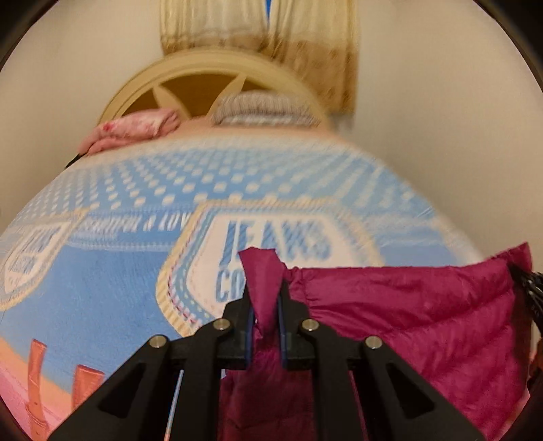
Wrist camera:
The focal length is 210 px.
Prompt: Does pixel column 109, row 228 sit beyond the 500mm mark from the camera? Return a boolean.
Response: false

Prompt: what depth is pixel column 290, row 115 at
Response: 1074mm

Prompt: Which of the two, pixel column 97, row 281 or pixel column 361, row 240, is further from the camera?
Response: pixel column 361, row 240

